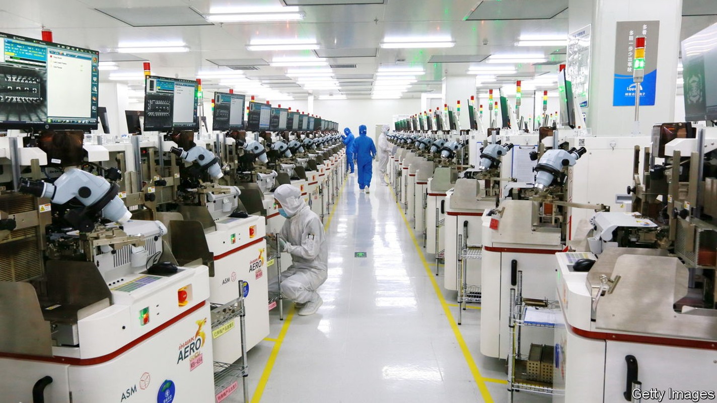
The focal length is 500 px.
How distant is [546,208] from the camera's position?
3.83 m

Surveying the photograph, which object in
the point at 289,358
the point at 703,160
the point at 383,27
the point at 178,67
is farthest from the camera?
the point at 178,67

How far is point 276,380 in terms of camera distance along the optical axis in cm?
398

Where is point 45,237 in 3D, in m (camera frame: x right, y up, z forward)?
(-1.51, -0.17, 2.42)

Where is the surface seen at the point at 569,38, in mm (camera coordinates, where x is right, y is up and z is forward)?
(2314, 1787, 5516)

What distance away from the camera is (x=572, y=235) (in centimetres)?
360

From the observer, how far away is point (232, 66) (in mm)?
12648

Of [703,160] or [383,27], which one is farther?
[383,27]

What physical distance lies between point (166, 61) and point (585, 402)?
37.0 feet

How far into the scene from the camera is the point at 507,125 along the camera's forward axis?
6535mm

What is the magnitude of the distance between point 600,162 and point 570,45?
2483mm

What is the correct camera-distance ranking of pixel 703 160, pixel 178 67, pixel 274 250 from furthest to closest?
pixel 178 67
pixel 274 250
pixel 703 160

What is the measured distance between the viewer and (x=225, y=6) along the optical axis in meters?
6.65

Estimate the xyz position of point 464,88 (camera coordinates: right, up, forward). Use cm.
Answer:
(293, 311, 1391)

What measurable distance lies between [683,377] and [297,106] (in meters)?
27.1

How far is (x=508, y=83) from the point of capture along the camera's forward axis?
58.7 ft

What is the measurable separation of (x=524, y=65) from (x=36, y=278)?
480 inches

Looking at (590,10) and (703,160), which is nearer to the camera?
(703,160)

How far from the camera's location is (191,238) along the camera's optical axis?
11.7 feet

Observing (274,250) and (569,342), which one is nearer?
(569,342)

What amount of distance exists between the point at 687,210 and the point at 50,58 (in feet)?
9.65

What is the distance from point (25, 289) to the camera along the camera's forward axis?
6.77 ft

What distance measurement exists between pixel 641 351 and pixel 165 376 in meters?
2.28
